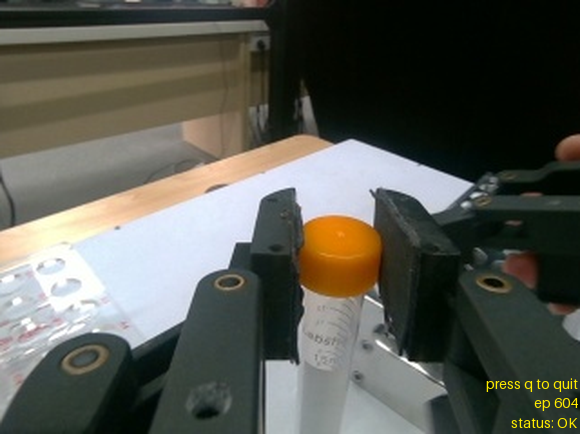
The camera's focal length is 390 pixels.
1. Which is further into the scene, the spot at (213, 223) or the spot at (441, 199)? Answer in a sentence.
The farther one is the spot at (441, 199).
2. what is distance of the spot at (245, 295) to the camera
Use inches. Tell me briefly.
Somewhere near 2.7 inches.
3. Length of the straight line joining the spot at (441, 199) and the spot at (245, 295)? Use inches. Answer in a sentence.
It comes to 18.3 inches.
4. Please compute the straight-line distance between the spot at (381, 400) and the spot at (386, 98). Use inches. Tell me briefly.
About 45.4 inches apart.
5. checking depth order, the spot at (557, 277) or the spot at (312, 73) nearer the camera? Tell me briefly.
The spot at (557, 277), I think.
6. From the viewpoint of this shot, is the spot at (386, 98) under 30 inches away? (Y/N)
N
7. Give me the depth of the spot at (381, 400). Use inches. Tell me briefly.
Around 9.9 inches.
